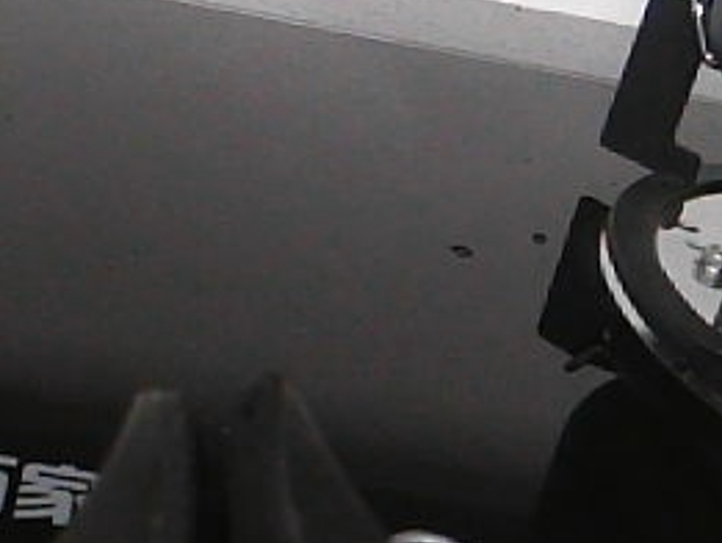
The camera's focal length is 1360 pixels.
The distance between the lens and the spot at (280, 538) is 3.5 inches.
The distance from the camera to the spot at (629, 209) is 14.7 inches.
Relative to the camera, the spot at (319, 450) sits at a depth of 4.0 inches.
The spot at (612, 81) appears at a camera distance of 19.8 inches.
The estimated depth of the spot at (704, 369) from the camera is 12.1 inches.
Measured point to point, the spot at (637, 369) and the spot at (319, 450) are 8.9 inches apart.
